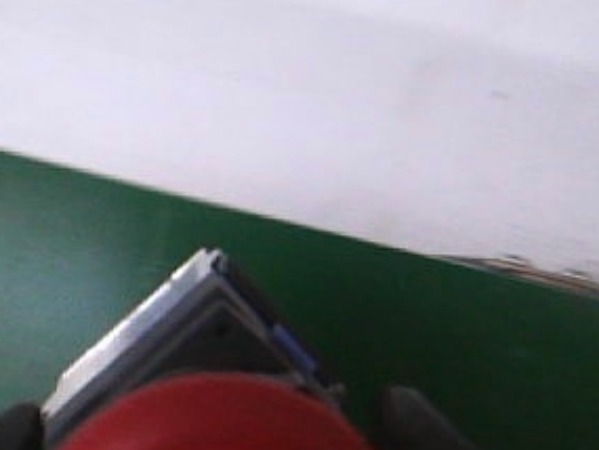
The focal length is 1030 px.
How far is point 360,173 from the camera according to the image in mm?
319

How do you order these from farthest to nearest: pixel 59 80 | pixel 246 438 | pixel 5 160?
pixel 59 80 > pixel 5 160 > pixel 246 438

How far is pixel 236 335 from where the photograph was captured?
0.129 m

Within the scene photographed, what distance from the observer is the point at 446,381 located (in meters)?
0.251

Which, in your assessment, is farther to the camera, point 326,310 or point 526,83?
point 526,83

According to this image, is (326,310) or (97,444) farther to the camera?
(326,310)

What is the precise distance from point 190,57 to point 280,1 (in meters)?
0.034

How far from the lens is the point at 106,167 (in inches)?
12.29

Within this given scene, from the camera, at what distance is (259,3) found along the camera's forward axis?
0.321 metres

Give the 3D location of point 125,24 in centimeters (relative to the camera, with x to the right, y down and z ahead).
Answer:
(-5.4, -6.3, 31.7)

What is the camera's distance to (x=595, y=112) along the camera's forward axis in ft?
1.072

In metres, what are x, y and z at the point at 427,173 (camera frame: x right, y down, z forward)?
(0.039, -0.016, 0.321)

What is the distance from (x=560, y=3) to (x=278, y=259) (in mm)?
141

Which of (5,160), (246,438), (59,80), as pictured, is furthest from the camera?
(59,80)

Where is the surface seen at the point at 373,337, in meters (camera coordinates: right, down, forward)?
(0.017, 0.027, 0.250)

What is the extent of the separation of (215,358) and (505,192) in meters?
0.209

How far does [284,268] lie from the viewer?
0.814ft

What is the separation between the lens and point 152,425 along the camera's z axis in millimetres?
89

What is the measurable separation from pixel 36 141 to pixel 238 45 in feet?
0.228

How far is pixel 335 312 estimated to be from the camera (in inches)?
9.80

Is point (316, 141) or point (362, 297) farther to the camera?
point (316, 141)

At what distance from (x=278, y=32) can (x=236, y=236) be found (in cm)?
9.7
